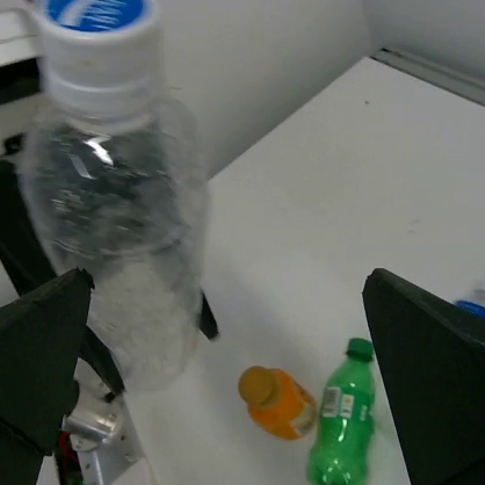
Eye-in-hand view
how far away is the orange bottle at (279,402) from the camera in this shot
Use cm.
46.7cm.
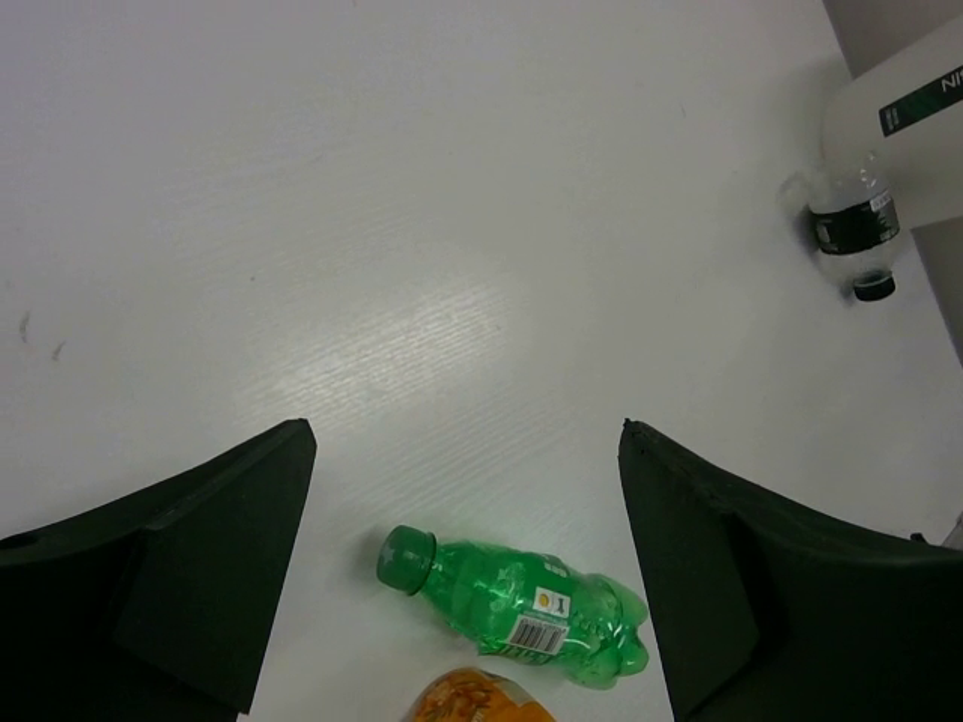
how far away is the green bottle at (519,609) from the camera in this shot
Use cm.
29.0cm.
